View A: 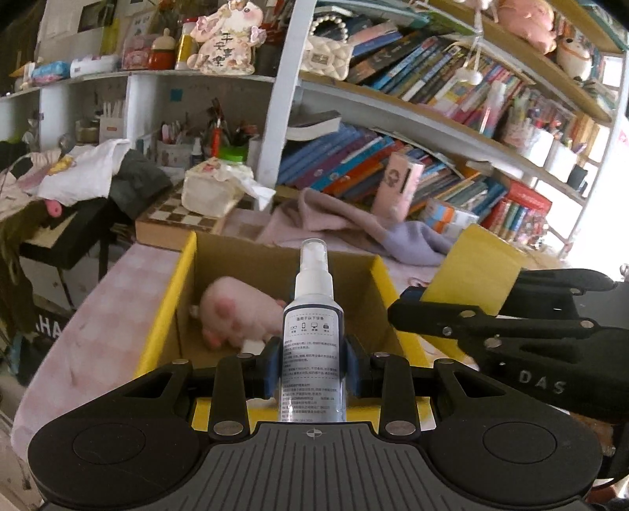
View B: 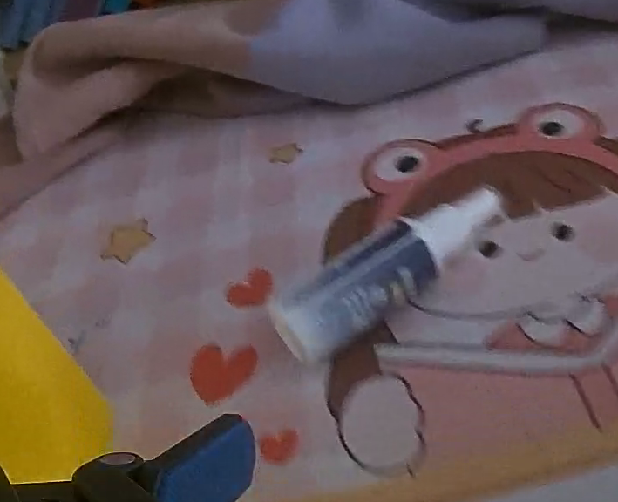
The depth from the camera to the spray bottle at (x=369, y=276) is 0.270 metres.
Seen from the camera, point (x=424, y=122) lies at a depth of 0.386 metres.
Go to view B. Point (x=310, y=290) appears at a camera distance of 0.269 metres.
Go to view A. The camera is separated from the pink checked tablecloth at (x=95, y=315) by 0.314 metres.
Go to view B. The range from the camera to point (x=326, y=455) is 0.249 metres.
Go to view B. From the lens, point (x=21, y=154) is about 0.427 metres away.
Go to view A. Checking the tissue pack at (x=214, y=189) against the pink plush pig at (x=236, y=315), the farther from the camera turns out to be the tissue pack.
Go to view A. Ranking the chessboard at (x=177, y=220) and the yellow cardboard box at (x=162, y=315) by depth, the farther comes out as the chessboard.
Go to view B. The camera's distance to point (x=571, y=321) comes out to 0.260 metres.
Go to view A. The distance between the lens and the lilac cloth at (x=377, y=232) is 0.590 metres.
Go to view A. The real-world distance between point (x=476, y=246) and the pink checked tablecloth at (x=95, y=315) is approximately 0.431 metres.
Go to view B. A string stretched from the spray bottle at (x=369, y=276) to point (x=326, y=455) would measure 0.075 metres.
